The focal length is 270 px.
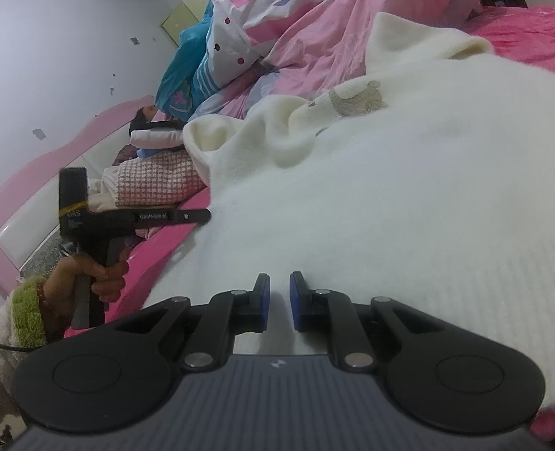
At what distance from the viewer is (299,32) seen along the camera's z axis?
0.571m

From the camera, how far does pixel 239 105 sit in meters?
0.782

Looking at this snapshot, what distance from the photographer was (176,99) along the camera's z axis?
875mm

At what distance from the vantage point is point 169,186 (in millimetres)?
584

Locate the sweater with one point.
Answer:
(383,211)

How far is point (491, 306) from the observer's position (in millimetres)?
89

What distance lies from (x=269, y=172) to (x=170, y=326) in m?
0.297

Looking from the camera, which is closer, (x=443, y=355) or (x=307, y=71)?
(x=443, y=355)

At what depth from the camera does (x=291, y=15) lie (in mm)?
549

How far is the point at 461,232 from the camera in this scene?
12.7 centimetres

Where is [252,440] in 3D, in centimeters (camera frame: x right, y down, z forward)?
(-0.4, 3.6, 3.5)

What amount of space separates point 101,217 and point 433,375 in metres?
0.288

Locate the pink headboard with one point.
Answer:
[37,182]

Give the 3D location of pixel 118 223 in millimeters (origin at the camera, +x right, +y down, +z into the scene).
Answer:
(-162, -1, 241)

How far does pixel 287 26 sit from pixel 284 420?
30.53 inches

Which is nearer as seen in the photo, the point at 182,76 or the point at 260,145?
the point at 260,145

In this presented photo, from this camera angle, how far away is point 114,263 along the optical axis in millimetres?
261

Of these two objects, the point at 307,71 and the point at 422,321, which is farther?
the point at 307,71

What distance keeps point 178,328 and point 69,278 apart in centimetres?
25.6
